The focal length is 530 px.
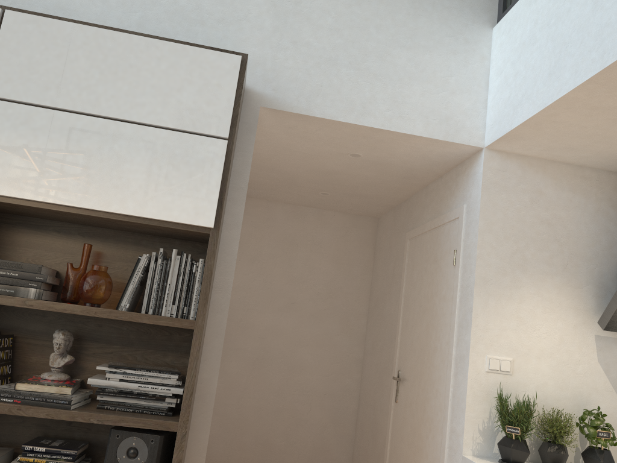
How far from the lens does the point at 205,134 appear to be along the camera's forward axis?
227cm

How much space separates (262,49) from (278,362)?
2.65 metres

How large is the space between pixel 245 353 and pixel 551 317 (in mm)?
2499

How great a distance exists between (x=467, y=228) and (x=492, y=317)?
50 centimetres

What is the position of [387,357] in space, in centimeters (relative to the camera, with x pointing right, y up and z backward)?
(58, -92, -391)

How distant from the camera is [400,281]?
152 inches

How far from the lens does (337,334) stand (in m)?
4.56

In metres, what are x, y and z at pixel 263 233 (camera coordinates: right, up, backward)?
(-0.39, -0.02, -4.60)

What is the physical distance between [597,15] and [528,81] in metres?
0.47

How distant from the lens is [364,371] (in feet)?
14.6

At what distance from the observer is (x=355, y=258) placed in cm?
469

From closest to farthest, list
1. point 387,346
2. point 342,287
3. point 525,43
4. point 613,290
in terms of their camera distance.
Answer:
point 525,43 → point 613,290 → point 387,346 → point 342,287

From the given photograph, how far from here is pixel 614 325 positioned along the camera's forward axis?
2664 mm

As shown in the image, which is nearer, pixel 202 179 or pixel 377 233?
pixel 202 179

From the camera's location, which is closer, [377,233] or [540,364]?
[540,364]

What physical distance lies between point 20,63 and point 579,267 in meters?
2.82

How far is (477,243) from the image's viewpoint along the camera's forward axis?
2.74 meters

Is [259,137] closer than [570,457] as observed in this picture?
No

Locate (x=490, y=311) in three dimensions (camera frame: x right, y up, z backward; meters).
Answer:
(0.92, -0.41, -2.69)

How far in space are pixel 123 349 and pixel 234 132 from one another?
3.55 feet

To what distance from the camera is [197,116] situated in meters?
2.27

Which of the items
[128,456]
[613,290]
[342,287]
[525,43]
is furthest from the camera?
[342,287]

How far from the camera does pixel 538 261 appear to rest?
278cm
